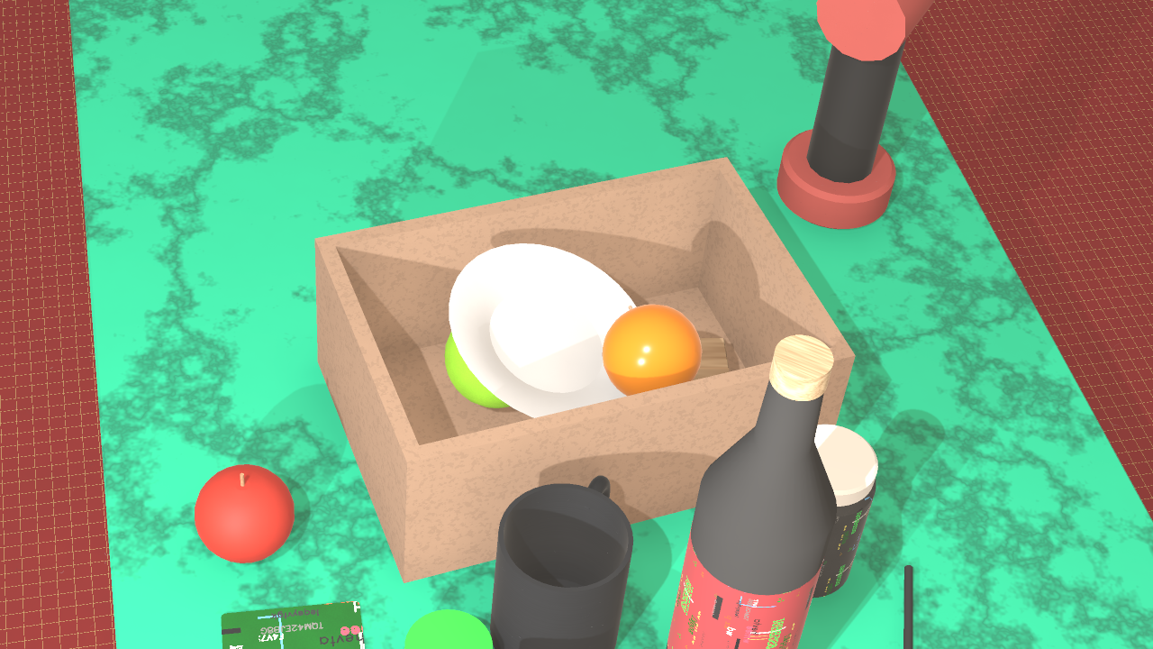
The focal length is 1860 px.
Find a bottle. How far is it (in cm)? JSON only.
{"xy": [761, 519], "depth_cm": 98.5}
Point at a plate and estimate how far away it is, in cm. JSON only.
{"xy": [537, 326], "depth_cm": 123.4}
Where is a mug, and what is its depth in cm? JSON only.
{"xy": [565, 555], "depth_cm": 117.6}
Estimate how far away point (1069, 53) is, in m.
2.782
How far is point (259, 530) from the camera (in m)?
1.152
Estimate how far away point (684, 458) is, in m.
1.203
